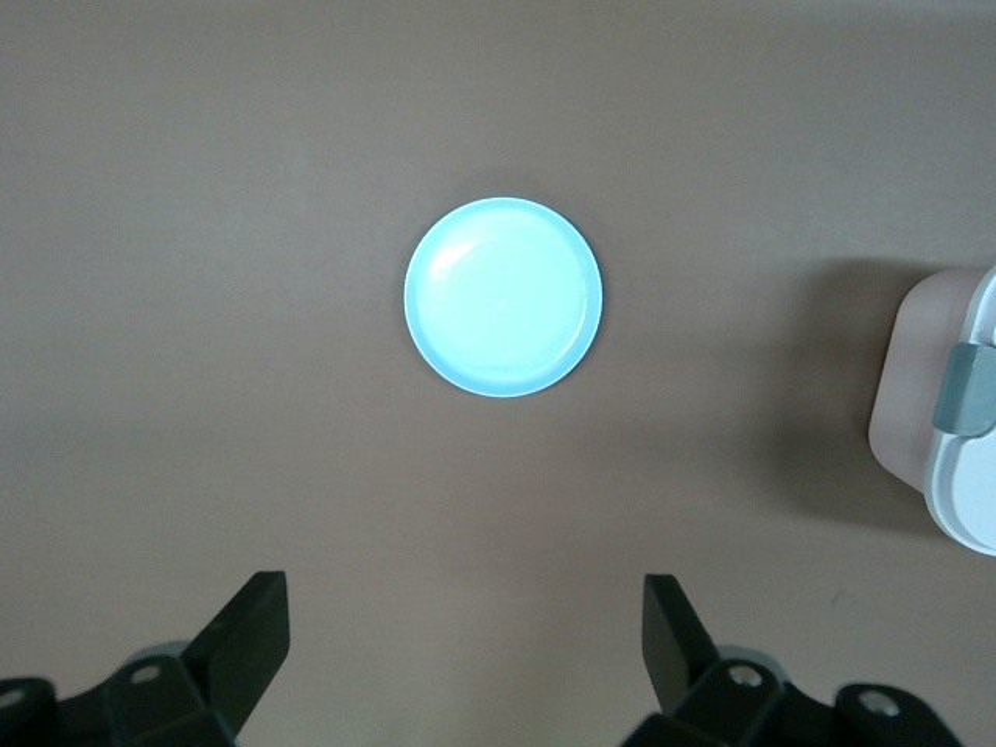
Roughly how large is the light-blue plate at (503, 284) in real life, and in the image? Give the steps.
Physical span: about 18.4 cm
Edges: (503, 198), (503, 396)
Apparent span = 396 - 198 = 198 px
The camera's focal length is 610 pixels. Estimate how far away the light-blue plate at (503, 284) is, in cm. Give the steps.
Depth = focal length * physical span / apparent span = 610 * 18.4 / 198 = 56.7 cm
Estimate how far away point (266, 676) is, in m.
0.14
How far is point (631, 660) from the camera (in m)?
0.63
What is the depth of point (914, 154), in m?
0.54
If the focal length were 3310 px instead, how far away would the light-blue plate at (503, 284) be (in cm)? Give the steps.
Depth = focal length * physical span / apparent span = 3310 * 18.4 / 198 = 307.6 cm
